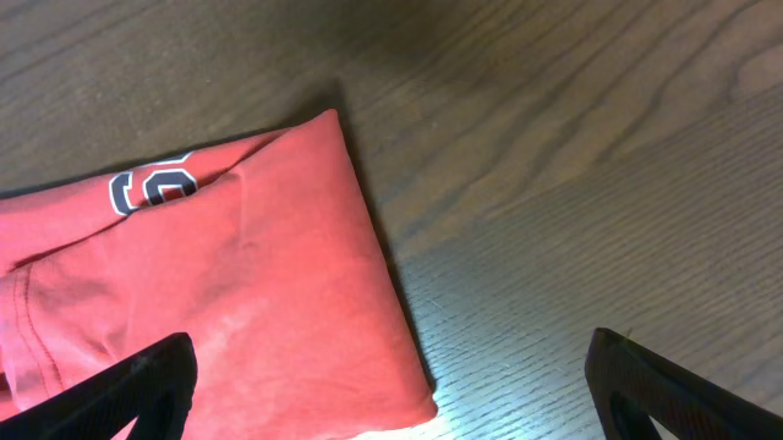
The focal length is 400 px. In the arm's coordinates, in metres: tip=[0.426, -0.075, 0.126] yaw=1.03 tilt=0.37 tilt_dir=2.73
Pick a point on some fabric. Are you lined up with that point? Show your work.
Fabric: pixel (242, 264)
Going straight down, the gripper lands at: (400, 263)
Gap right in the picture ~ -0.078 m
Gap up in the picture ~ 0.004 m
Picture right, in the arm's axes = (cos(yaw), sin(yaw)) = (cos(1.03), sin(1.03)) = (0.515, 0.857)
Picture up, in the arm's axes = (-sin(yaw), cos(yaw)) = (-0.857, 0.515)
Move = gap right * picture right + gap up * picture up = -0.078 * (0.515, 0.857) + 0.004 * (-0.857, 0.515) = (-0.044, -0.065) m
New position = tip + move = (0.426, -0.075) + (-0.044, -0.065) = (0.382, -0.140) m
Length of the move = sqrt((-0.044)**2 + (-0.065)**2) = 0.078 m
Lined up (within 0.02 m)? 0.078 >= 0.02, so no
